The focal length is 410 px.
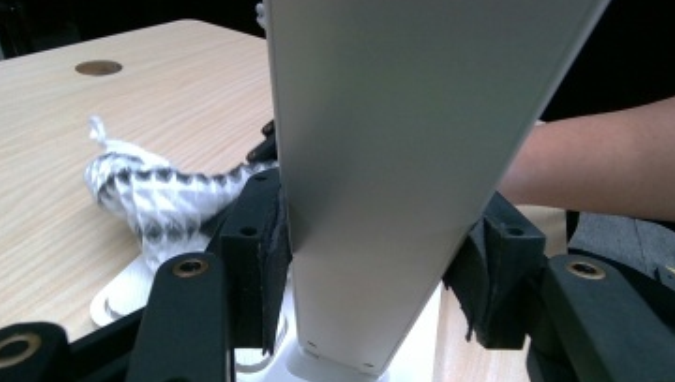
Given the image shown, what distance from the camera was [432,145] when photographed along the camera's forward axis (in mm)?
65

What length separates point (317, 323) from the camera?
0.500ft

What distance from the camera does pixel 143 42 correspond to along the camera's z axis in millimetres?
552

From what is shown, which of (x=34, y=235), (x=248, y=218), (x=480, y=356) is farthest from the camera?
(x=34, y=235)

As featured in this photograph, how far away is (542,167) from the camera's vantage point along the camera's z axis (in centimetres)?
27.3

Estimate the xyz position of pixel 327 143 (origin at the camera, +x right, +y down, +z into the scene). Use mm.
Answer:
(-2, -8, 71)

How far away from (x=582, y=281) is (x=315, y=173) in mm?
49

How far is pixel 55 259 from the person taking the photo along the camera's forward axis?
0.238 metres

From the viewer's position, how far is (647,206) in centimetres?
26.5

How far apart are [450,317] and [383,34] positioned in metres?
0.226

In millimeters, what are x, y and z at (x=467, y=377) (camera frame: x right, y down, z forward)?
(68, 98, 217)

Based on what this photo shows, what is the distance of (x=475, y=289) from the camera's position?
0.272ft

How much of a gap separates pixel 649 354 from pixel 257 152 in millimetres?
223

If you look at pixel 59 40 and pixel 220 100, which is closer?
pixel 220 100

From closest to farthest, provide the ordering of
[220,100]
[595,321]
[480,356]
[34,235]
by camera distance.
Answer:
[595,321]
[480,356]
[34,235]
[220,100]

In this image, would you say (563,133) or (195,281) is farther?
(563,133)

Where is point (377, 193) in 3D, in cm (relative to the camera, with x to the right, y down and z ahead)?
(0.8, 0.1, 7.7)

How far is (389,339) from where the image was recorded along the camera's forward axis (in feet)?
0.464

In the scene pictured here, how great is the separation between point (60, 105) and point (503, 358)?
16.79 inches

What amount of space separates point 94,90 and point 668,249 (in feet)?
6.028

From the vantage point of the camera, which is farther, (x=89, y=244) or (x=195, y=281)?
(x=89, y=244)

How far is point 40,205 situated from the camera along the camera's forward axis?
27.2 cm

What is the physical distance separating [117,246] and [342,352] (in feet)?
0.546
